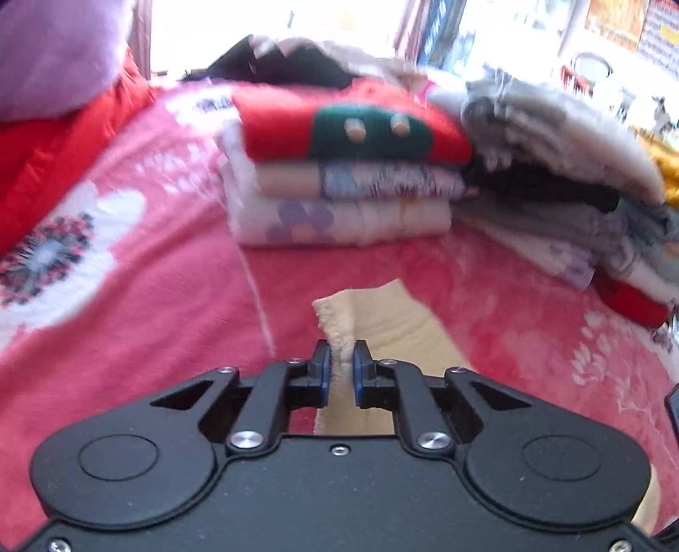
<question>how far away is pixel (422, 357) from the camera in this shot
Round it.</question>
<answer>19 centimetres</answer>
<question>in the picture how much farther away pixel (243, 21) is than pixel (436, 214)
Round it.</question>
<answer>183 centimetres</answer>
<question>Find the depth of pixel (160, 315). Round it.</question>
<answer>18 centimetres</answer>
